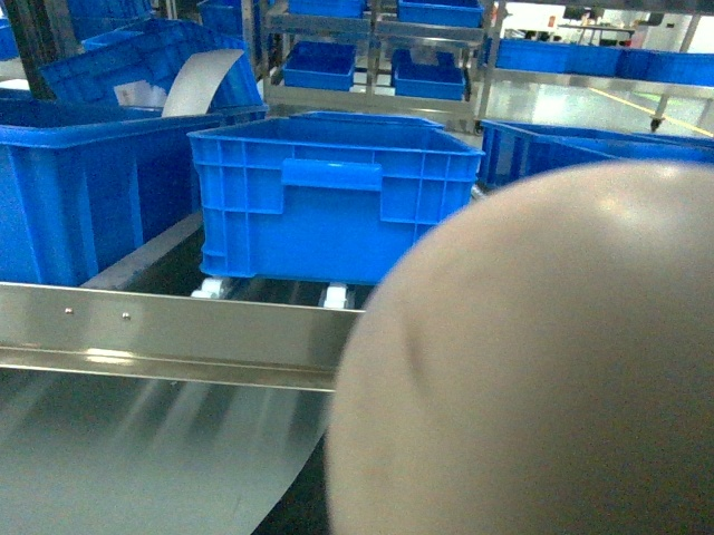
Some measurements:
What's the depth to the point at column 79, row 166, in m? Around 0.452 m.
How far is the point at column 196, row 281 from the point at column 640, row 176, in m? It's about 0.590 m.
Could you figure out which of the point at column 196, row 281 and the point at column 615, row 230 is farther away? The point at column 196, row 281 is more distant.
what depth is the point at column 35, row 44 at
I need it in m. About 1.002 m.
What depth does the camera see the point at column 273, row 235 at, in m? Somewhere near 0.525 m.
I'd like to know which is nearer the camera: the point at column 640, row 176 or the point at column 9, row 207. The point at column 640, row 176 is nearer the lens.
How far from the point at column 35, row 44 is the point at column 615, row 230, in m? approx 1.325 m
